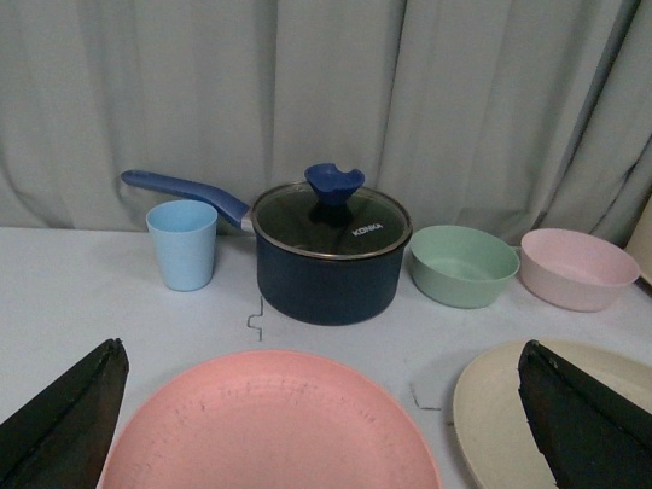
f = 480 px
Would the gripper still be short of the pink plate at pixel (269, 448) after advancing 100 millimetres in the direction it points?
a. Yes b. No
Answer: a.
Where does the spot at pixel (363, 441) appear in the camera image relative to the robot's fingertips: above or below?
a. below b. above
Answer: a.
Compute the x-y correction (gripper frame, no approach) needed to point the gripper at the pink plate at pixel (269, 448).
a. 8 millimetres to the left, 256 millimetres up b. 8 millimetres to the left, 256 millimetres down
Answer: b.
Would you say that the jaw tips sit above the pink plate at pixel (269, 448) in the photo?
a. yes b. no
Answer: a.
